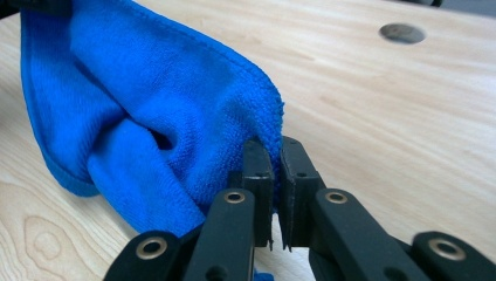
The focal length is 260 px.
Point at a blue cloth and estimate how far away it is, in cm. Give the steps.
Pixel: (149, 101)
Endpoints: (86, 196), (186, 26)
Apparent span = √((186 − 86)² + (196 − 26)²) = 197 px
Actual span ≈ 13.9 cm
Distance from the camera = focal length × actual span / apparent span = 260 × 13.9 / 197 = 18.3 cm
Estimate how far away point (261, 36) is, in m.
0.321
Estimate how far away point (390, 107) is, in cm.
22.6
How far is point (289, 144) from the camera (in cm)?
10.5
